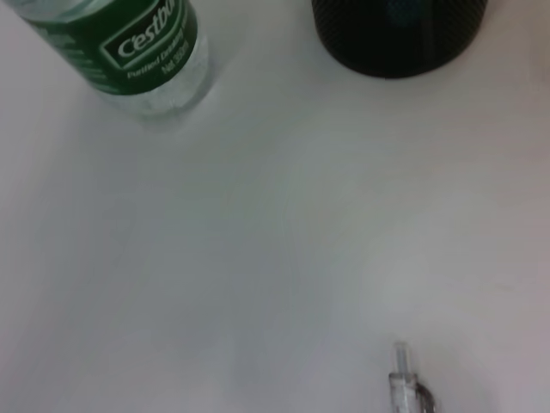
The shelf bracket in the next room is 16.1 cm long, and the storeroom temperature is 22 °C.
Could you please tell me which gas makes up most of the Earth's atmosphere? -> Nitrogen makes up most of the Earth's atmosphere.
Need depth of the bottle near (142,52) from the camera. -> 0.204 meters
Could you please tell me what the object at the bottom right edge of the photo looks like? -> It looks like the end of a clear pen with a dark clip, partly cut off by the edge.
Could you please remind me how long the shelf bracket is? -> 16.1 cm
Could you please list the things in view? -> A water bottle, a black rounded object, a pen-like object and a pale surface.
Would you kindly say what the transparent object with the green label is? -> It is a clear plastic water bottle.
